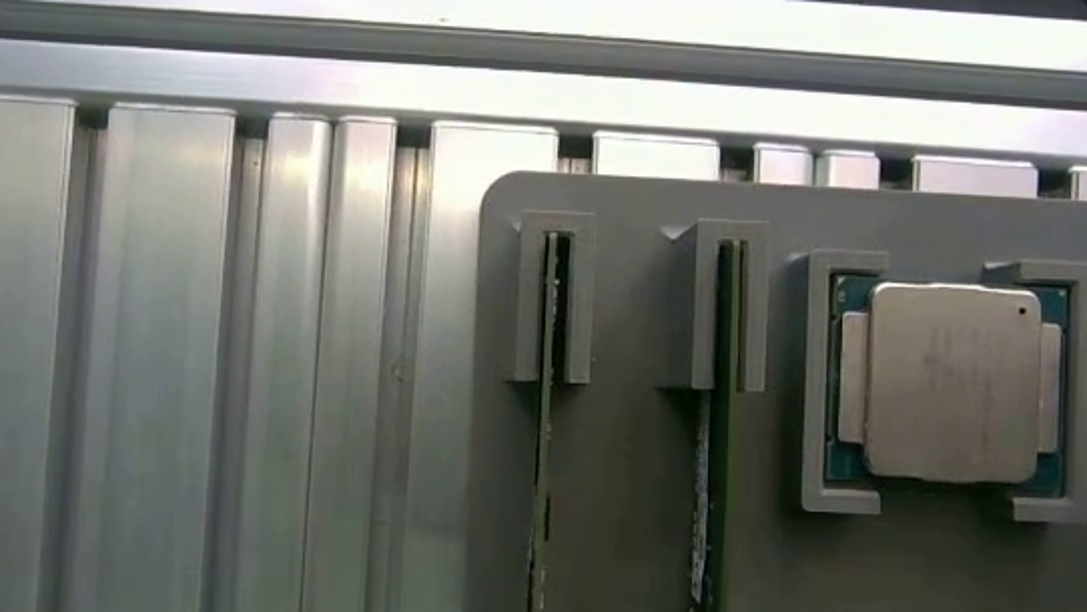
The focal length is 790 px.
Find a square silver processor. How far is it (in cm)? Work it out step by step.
Location: (945, 390)
Edge pixels: (844, 380), (1056, 386)
Size in the image = sqrt((1056 - 844)^2 + (386 - 380)^2) = 212 px
Physical size: about 4.8 cm
Depth = focal length * physical size / size in the image = 790 * 4.8 / 212 = 17.9 cm
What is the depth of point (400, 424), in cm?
18.9
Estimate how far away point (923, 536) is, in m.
0.182
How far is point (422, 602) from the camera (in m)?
0.185
